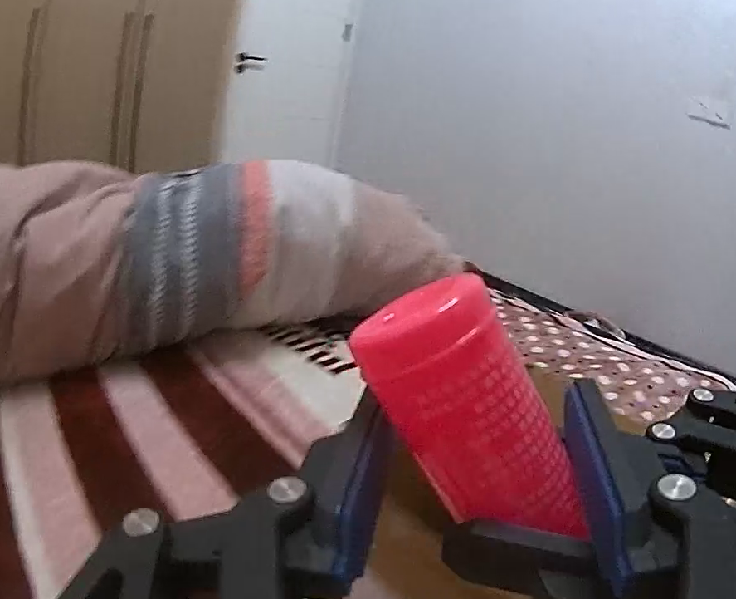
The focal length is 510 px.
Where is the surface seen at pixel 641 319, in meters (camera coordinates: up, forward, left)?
(-0.096, 1.842, -1.096)

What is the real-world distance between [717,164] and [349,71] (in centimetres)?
227.2

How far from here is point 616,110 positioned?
175.0 cm

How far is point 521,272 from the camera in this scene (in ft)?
7.44

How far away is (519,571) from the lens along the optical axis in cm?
9.4

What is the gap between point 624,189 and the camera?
179.8cm

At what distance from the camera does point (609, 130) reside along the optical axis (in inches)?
70.55

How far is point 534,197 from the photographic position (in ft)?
7.01

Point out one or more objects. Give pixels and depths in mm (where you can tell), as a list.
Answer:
- red plastic bottle [480,405]: 98 mm
- striped bedspread [27,488]
- door [309,31]: 2725 mm

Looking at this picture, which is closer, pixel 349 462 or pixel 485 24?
pixel 349 462

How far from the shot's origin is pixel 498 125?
7.269 ft

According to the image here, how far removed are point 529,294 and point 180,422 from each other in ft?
6.49

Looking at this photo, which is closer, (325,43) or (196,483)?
(196,483)

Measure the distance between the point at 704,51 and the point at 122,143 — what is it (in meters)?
2.32

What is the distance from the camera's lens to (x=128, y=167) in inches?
75.60

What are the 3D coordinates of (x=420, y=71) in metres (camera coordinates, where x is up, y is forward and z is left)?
(1.224, 2.537, -0.245)

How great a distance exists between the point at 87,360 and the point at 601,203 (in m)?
1.91

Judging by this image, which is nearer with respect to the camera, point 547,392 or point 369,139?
point 547,392
